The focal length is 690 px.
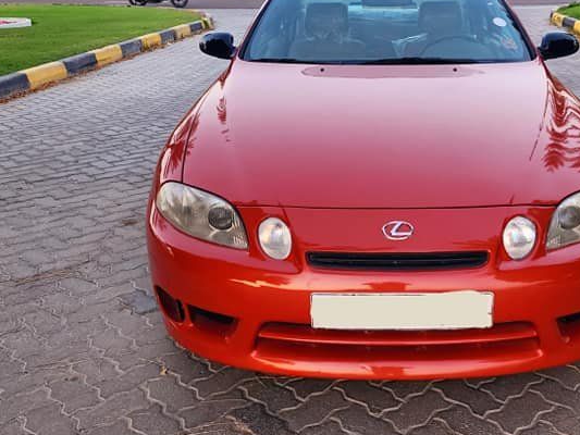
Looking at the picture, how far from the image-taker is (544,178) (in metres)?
2.16

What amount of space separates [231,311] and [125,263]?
1.57m

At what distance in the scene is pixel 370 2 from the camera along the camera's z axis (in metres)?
3.71

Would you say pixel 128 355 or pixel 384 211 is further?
pixel 128 355

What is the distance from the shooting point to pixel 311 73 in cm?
315

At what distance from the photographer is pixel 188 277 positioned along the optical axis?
7.37ft

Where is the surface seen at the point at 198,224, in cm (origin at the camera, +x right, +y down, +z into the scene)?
(-29, 2, 228)

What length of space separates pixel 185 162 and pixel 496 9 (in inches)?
82.0

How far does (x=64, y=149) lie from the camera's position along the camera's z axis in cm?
572

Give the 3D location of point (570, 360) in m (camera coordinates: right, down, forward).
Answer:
(0.89, 0.46, 2.10)

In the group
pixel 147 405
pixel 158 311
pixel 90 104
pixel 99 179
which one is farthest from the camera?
pixel 90 104

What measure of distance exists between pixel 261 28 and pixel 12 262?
174cm

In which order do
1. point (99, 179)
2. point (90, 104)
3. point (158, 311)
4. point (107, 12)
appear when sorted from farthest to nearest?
point (107, 12)
point (90, 104)
point (99, 179)
point (158, 311)

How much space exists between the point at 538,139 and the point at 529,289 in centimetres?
65

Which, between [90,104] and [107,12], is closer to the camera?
[90,104]

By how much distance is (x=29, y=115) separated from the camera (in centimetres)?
692

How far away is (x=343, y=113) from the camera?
264 centimetres

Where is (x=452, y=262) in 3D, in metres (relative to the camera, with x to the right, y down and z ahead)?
(0.49, 0.14, 2.02)

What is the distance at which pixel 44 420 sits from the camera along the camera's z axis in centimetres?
246

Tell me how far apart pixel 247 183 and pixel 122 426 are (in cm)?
91

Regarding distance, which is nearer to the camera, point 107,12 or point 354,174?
point 354,174

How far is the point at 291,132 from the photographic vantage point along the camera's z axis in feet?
8.27

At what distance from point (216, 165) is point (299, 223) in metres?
0.44
